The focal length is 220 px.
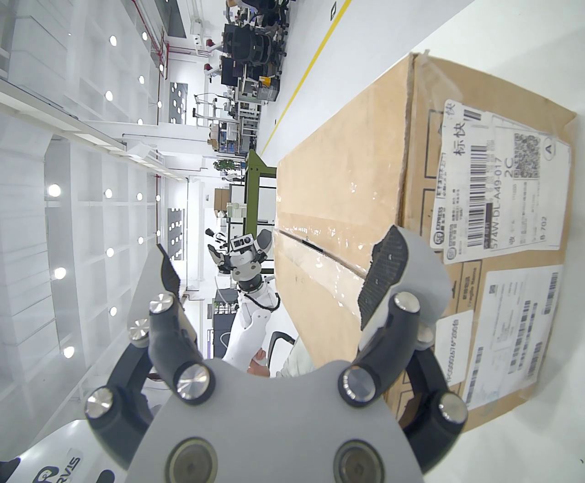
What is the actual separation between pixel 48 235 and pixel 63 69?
2.895 meters

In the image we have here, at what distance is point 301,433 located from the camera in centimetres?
4.7

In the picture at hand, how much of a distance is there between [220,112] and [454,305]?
242.00 inches

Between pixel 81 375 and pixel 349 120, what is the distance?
247.50 inches

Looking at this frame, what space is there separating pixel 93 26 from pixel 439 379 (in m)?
6.442

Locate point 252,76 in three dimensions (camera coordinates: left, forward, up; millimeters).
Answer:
(492, 3409, 2534)

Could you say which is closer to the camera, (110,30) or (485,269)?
(485,269)

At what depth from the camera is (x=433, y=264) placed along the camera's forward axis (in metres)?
0.079

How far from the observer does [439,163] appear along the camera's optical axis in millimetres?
104

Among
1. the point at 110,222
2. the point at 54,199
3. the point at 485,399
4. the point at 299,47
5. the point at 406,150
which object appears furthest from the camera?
the point at 110,222

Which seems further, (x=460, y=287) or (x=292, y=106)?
(x=292, y=106)

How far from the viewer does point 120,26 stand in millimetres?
4292

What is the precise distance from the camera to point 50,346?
3.654m

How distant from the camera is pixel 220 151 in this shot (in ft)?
18.309

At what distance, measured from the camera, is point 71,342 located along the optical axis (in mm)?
4030

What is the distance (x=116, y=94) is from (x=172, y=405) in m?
6.743

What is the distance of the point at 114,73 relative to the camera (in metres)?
4.487

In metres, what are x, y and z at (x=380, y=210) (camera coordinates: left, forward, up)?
(-0.053, 0.117, 0.013)

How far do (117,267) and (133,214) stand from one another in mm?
1480

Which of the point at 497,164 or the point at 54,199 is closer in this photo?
the point at 497,164

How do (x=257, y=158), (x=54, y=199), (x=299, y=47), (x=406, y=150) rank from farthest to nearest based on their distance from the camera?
(x=54, y=199)
(x=299, y=47)
(x=257, y=158)
(x=406, y=150)

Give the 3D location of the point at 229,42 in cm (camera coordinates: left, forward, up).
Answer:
(76.2, 297.7, 274.8)

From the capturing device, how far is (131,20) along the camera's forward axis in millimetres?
4555
